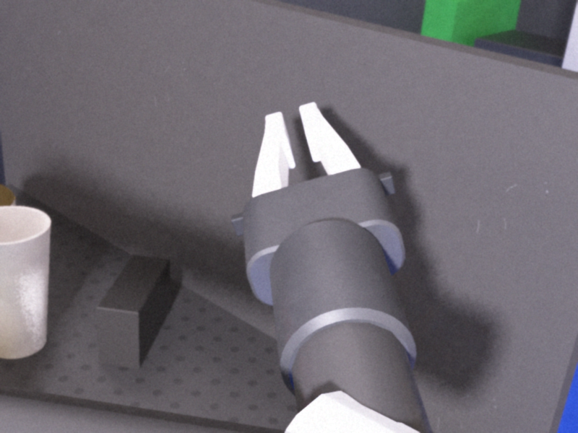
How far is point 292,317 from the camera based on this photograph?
293mm

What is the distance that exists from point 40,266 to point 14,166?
35.9 centimetres

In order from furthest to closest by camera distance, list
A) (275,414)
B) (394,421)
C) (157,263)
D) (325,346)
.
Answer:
(157,263) > (275,414) > (325,346) > (394,421)

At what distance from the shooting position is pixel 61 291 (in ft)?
2.395

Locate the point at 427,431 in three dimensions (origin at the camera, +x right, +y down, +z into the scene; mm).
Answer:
(45, 70, 248)

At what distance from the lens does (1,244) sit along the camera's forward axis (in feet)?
1.888

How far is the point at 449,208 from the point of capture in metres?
0.522

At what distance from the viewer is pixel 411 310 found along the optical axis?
57.0 centimetres

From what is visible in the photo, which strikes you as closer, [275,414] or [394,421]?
[394,421]

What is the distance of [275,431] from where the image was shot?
0.749ft

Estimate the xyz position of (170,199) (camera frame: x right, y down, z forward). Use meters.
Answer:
(-0.115, -0.016, 0.732)

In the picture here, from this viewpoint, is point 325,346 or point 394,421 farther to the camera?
point 325,346

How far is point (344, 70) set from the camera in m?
0.548

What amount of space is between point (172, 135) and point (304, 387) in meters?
0.468

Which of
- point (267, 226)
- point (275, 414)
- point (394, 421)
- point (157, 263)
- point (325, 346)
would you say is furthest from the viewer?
point (157, 263)

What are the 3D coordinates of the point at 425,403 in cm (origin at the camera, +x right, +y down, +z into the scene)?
(10.5, 14.5, 58.7)

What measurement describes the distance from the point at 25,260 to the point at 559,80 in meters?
0.408

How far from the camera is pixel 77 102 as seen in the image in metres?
0.791

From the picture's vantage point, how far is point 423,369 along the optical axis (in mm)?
578

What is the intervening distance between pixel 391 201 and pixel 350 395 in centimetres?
31.5

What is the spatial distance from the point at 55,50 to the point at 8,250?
11.50 inches

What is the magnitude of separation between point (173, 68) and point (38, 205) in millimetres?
316

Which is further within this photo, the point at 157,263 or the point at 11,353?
the point at 157,263
